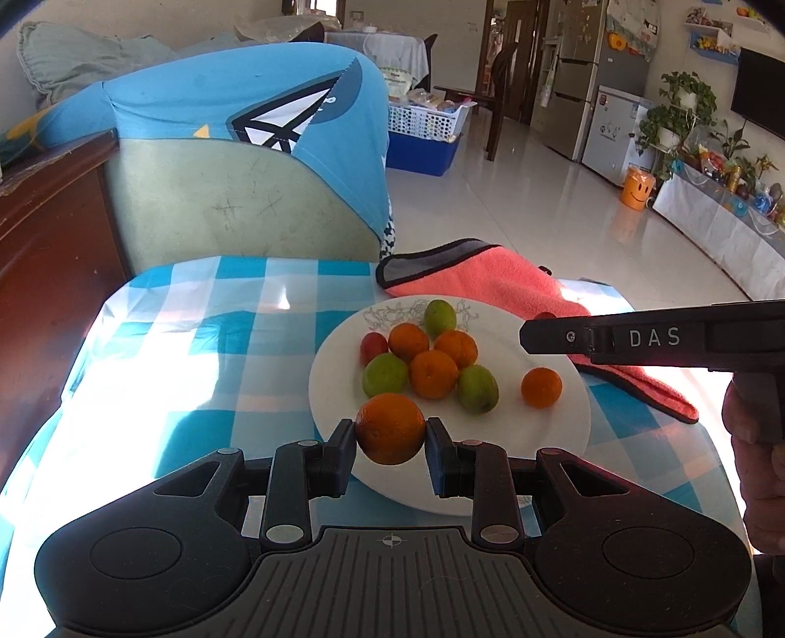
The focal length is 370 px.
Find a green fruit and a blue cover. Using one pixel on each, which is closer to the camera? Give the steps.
Green fruit: pixel (478, 388), depth ≈ 23.9 cm
Blue cover: pixel (309, 100), depth ≈ 28.4 cm
Comparison: 23.9 < 28.4
Closer: green fruit
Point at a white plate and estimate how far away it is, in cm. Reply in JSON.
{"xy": [521, 428], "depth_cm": 23.9}
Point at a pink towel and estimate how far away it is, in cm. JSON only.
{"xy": [470, 269], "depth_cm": 36.2}
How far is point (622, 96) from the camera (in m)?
1.810
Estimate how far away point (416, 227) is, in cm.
122.9
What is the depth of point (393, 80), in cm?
137.4
